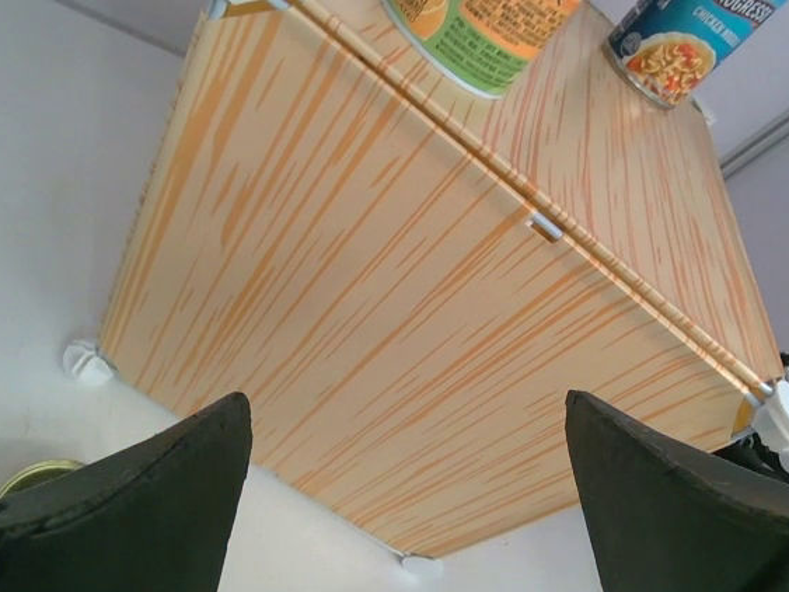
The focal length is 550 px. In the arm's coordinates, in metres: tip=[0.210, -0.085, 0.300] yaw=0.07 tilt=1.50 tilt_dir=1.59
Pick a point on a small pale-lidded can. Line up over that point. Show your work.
Small pale-lidded can: at (481, 42)
Spot straight below the gripper: (154, 583)
Offset right in the image ≈ 0.015 m
Offset up in the image ≈ 0.159 m
Image right, in the arm's axes = (cos(yaw), sin(yaw)) = (cos(0.07), sin(0.07)) = (0.998, 0.070)
Image up, in the arm's axes = (-sin(yaw), cos(yaw)) = (-0.070, 0.998)
Move = offset right · image right + offset up · image up = 0.015 · (0.998, 0.070) + 0.159 · (-0.070, 0.998) = (0.004, 0.160) m
Goal = tip + move = (0.210, -0.085) + (0.004, 0.160) = (0.214, 0.075) m
Distance to move = √(0.004² + 0.160²) = 0.160 m
Lined up before the move (within 0.02 m)? 0.160 ≥ 0.02, so no
